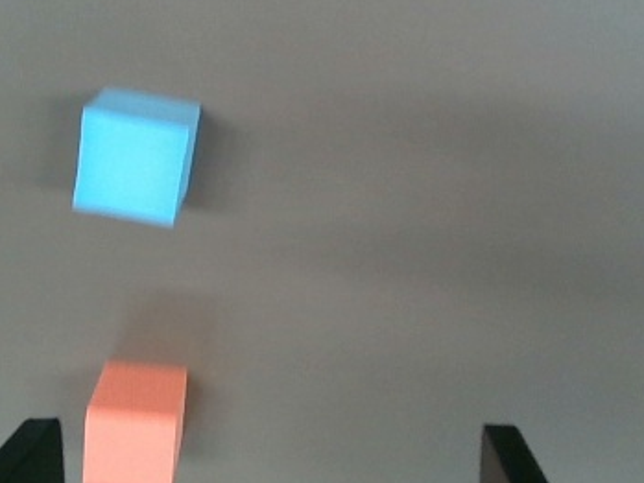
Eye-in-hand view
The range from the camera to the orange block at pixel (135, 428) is 493 millimeters.
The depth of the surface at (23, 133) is 462 millimeters.
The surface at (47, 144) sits 466 millimeters from the camera.
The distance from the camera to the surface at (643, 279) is 536 millimeters.
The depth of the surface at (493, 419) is 578 millimeters.
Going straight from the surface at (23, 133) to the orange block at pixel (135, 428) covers 210 millimeters.
